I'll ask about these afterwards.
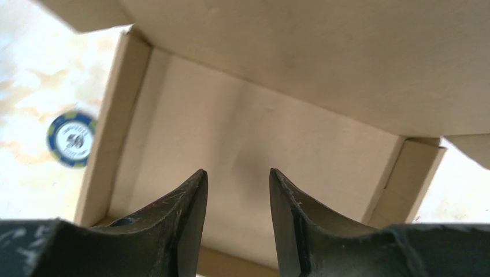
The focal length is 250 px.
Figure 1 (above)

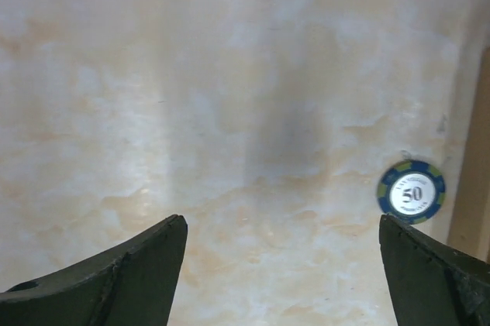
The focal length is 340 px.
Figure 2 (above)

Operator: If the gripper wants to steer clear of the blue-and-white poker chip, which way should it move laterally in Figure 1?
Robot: right
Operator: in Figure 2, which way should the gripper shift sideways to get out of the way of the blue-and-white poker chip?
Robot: left
